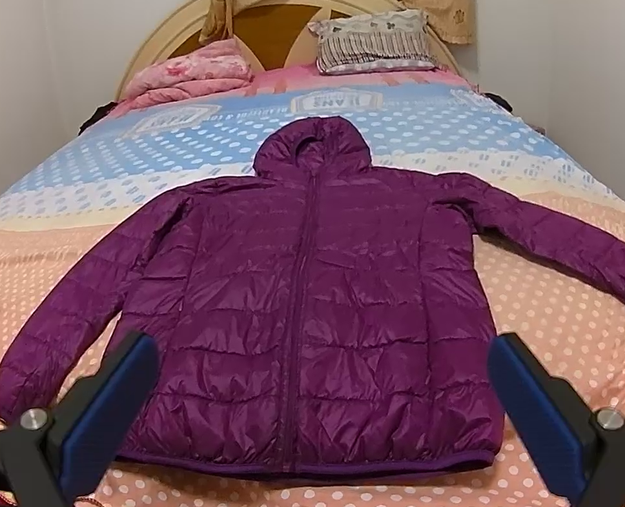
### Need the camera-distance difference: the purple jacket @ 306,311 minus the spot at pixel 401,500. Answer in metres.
0.154

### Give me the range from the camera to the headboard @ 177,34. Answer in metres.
1.843

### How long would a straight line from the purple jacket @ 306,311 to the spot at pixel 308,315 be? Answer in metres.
0.007

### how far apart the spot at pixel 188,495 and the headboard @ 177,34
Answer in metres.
2.175

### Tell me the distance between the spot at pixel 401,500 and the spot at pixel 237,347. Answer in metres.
0.222

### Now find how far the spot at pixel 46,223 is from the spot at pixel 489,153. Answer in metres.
0.969

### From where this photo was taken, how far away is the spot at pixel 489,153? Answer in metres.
0.782

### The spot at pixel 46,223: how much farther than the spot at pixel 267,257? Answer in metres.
0.196

